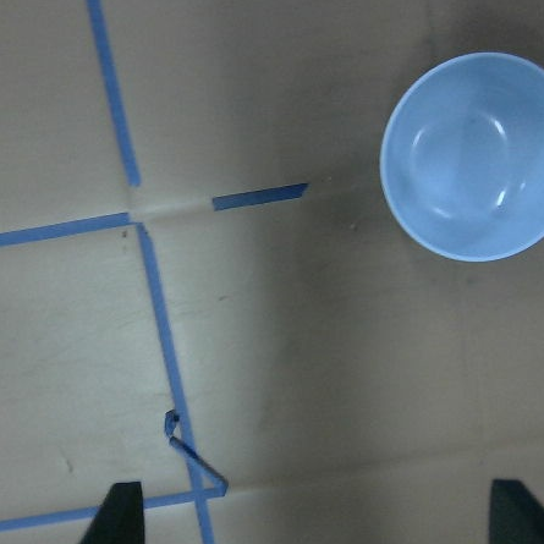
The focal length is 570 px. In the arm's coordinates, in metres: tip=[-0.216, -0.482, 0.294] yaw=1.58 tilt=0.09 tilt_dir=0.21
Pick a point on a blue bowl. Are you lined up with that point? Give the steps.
Blue bowl: at (483, 147)
Where the gripper would land: (284, 284)
Gap right in the image ~ 0.150 m
Gap up in the image ~ 0.103 m
Image right, in the arm's axes = (cos(yaw), sin(yaw)) = (cos(1.58), sin(1.58)) = (-0.009, 1.000)
Image up, in the arm's axes = (-sin(yaw), cos(yaw)) = (-1.000, -0.009)
Move = gap right * image right + gap up * image up = 0.150 * (-0.009, 1.000) + 0.103 * (-1.000, -0.009) = (-0.104, 0.149) m
Goal = tip + move = (-0.216, -0.482) + (-0.104, 0.149) = (-0.320, -0.333) m
Distance to move = sqrt((-0.104)**2 + 0.149**2) = 0.182 m
Lined up (within 0.02 m)? 0.182 >= 0.02, so no
